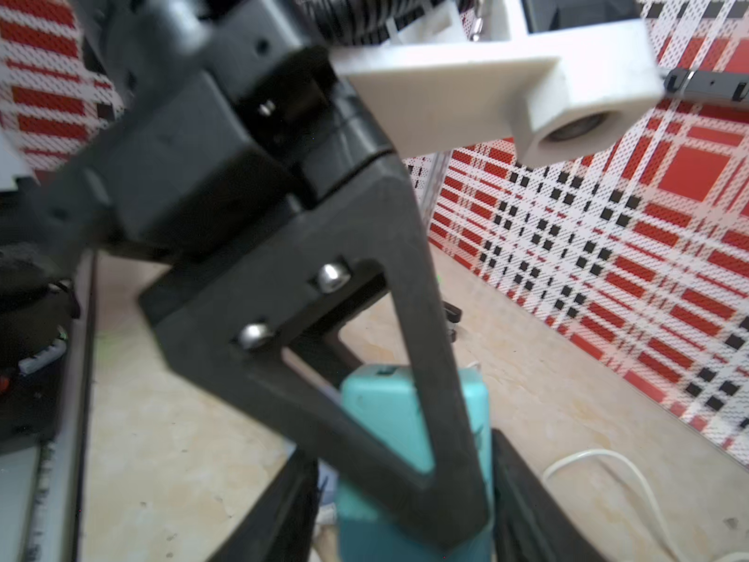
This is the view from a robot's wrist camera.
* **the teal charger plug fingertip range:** 2.9 centimeters.
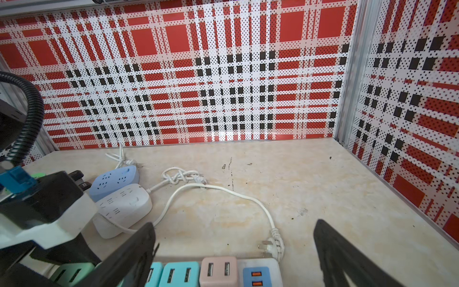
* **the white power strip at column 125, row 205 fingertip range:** 32.8 centimeters.
